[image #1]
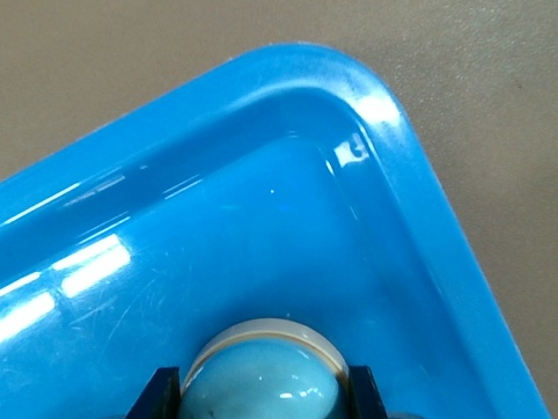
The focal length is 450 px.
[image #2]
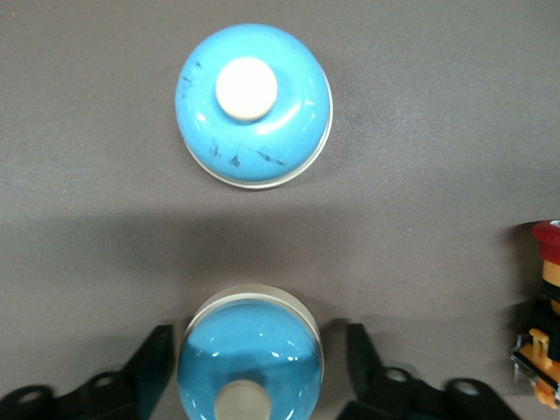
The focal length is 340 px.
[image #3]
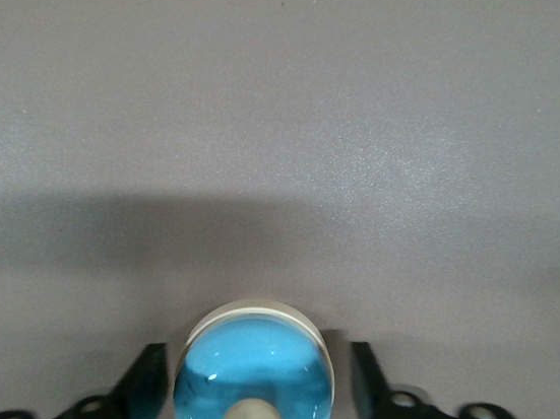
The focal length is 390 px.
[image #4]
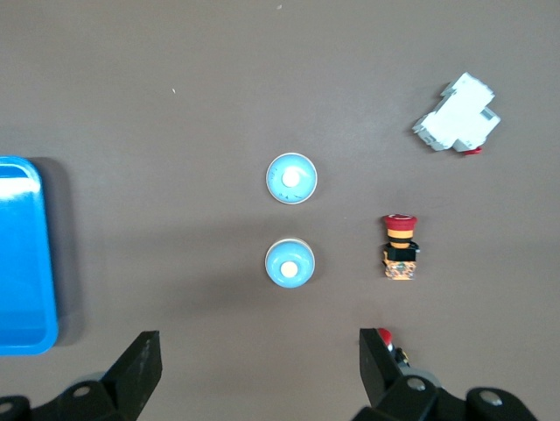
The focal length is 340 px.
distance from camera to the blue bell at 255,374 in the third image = 13.0 cm
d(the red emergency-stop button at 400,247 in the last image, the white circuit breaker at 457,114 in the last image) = 16.4 cm
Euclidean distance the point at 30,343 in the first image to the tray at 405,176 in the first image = 14.8 cm
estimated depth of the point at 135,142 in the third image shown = 16.1 cm
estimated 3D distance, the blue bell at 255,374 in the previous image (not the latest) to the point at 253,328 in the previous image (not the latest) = 1.6 cm
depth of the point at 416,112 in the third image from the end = 14.7 cm
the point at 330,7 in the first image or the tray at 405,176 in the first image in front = the tray at 405,176 in the first image
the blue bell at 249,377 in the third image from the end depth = 12.0 cm
